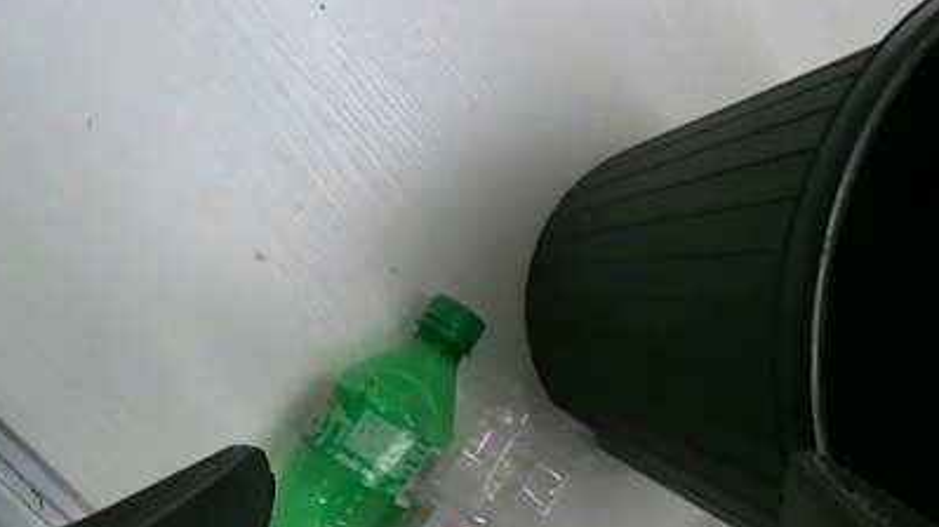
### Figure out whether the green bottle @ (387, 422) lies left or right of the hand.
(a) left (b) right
a

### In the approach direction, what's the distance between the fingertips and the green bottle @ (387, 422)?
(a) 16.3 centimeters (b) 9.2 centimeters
a

